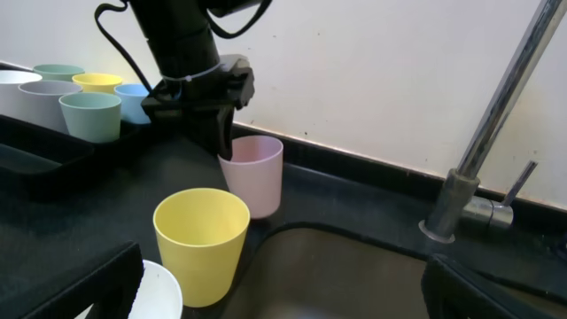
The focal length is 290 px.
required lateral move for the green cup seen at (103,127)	left
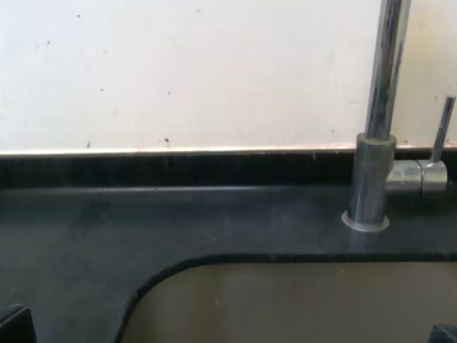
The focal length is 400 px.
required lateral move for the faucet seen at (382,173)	right
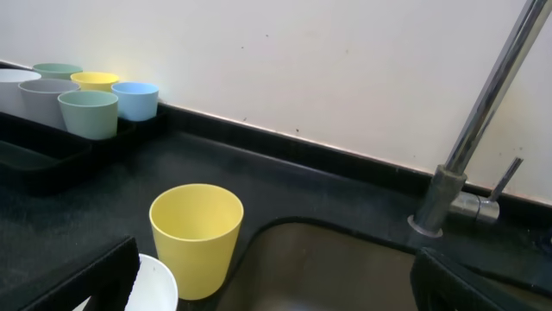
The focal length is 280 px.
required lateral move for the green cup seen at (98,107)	left
